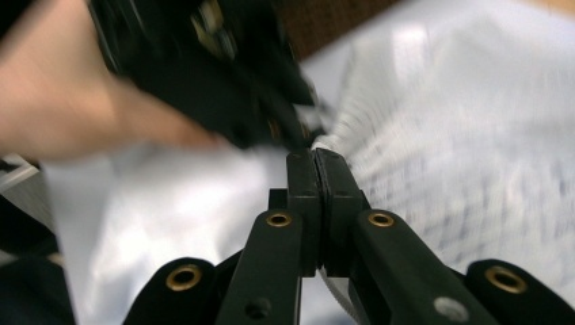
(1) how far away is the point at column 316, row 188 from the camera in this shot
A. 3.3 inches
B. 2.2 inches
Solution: A
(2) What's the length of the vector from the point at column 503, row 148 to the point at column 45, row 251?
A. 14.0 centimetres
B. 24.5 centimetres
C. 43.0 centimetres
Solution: C
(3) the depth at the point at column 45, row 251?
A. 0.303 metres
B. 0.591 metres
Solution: A
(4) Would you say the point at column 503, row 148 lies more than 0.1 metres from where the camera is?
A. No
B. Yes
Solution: B
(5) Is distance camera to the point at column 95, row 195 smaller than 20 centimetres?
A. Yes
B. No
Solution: B
